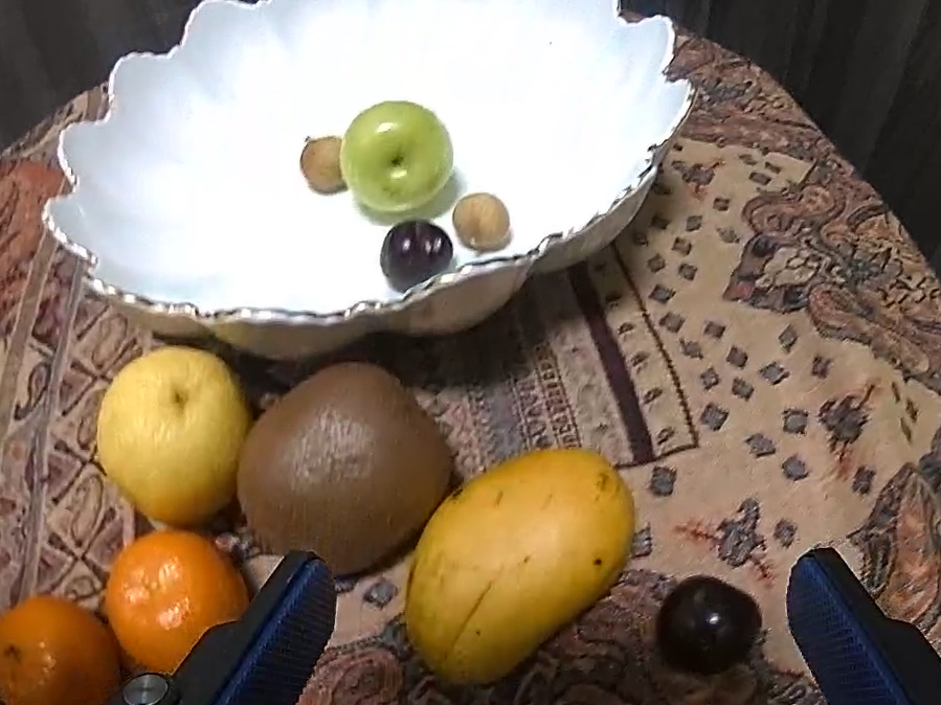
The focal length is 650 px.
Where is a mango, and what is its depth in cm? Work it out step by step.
Position in the image: (530, 542)
Opposite edges: (412, 640), (616, 470)
Size in pixels = sqrt((616 - 412)**2 + (640 - 470)**2) = 266 px
Physical size ~ 7.3 cm
Distance from the camera = focal length * physical size / size in pixels = 650 * 7.3 / 266 = 17.8 cm
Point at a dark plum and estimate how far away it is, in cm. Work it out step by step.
Position in the image: (413, 249)
Opposite edges: (381, 267), (446, 234)
Size in pixels = sqrt((446 - 381)**2 + (267 - 234)**2) = 73 px
Physical size ~ 2.7 cm
Distance from the camera = focal length * physical size / size in pixels = 650 * 2.7 / 73 = 24.0 cm
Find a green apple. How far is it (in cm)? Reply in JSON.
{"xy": [396, 145], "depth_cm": 23.8}
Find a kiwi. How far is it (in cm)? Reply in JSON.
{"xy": [343, 467], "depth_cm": 16.4}
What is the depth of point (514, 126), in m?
0.302
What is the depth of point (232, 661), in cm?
7.6
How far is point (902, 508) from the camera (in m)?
0.183
